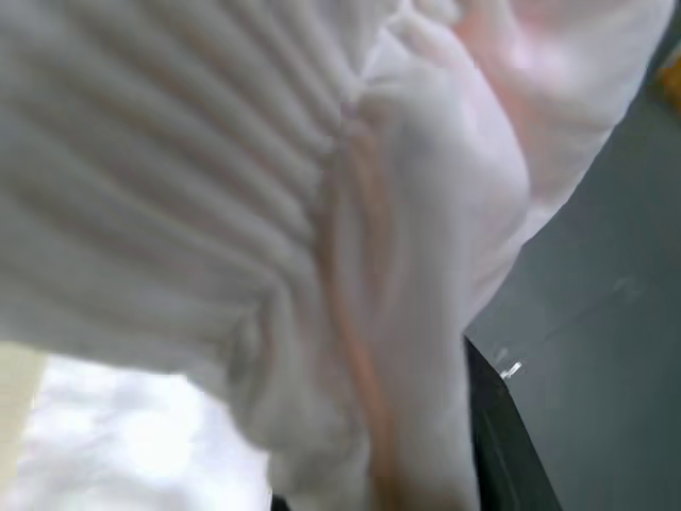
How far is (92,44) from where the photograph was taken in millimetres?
67

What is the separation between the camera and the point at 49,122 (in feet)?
0.221

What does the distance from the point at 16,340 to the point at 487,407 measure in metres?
0.079

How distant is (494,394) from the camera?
65 mm

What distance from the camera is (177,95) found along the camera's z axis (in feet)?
0.236

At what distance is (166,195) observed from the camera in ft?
0.241

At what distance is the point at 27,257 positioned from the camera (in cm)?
6.9

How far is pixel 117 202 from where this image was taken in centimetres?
7.2

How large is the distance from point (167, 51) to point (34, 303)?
49mm

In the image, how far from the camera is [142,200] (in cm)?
7.3

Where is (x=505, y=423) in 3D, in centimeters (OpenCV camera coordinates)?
(2.5, 2.5, 6.2)

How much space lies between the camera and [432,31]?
0.071m

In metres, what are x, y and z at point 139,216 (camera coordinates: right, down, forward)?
(-0.034, -0.007, 0.073)

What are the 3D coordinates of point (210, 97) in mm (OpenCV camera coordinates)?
(-22, -27, 73)
